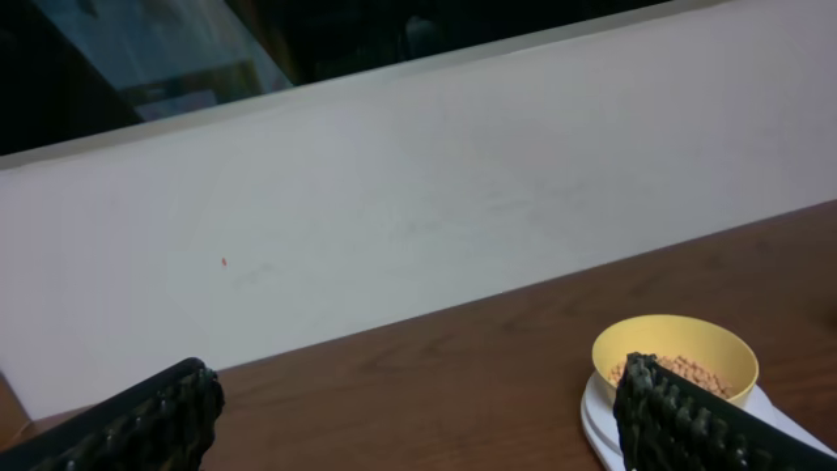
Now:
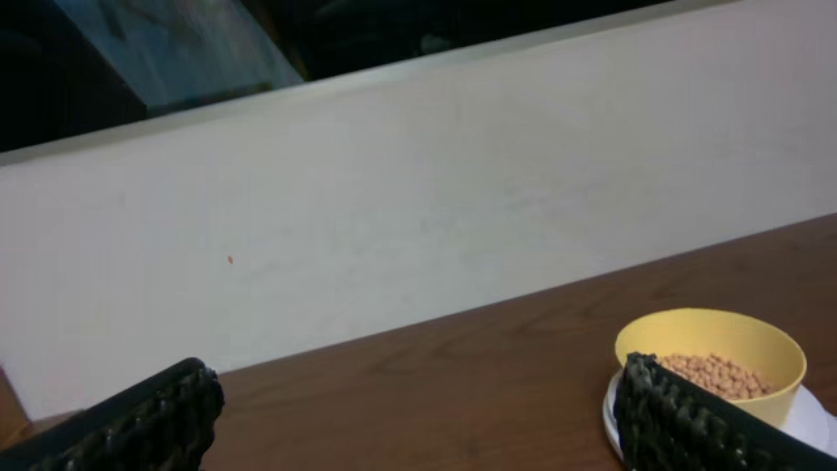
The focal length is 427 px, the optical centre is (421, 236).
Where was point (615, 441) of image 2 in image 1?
[591, 436]
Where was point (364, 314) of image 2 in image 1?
[356, 312]
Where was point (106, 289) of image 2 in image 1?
[101, 293]
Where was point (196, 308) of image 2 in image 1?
[192, 309]
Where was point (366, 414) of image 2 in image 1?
[362, 411]
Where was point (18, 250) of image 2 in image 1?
[11, 257]
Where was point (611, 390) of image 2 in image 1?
[589, 388]
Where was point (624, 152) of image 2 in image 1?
[605, 154]
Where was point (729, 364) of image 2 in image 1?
[693, 366]
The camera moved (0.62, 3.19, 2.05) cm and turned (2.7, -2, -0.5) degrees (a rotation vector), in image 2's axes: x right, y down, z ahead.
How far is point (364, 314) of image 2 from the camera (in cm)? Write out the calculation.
In image 1: (356, 312)
Lens distortion: small
Corrected for the turn = (356, 312) rotated by (-2.7, 2, 0.5) degrees = (370, 332)
Parallax in y = 332 - 314 = 18 px
Pixels from centre = 332 - 236 = 96 px
Depth = (focal length * move down - pixels from centre * move ahead) / parallax = (427 * 3.19 - 96 * 2.05) / 18 = (1362.13 - 196.8) / 18 = 1165.33 / 18 = 64.7 cm
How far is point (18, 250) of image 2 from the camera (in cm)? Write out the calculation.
In image 1: (11, 257)
Lens distortion: small
Corrected for the turn = (11, 257) rotated by (-2.7, 2, 0.5) degrees = (37, 273)
Parallax in y = 273 - 250 = 23 px
Pixels from centre = 273 - 236 = 37 px
Depth = (focal length * move down - pixels from centre * move ahead) / parallax = (427 * 3.19 - 37 * 2.05) / 23 = (1362.13 - 75.85) / 23 = 1286.28 / 23 = 55.9 cm
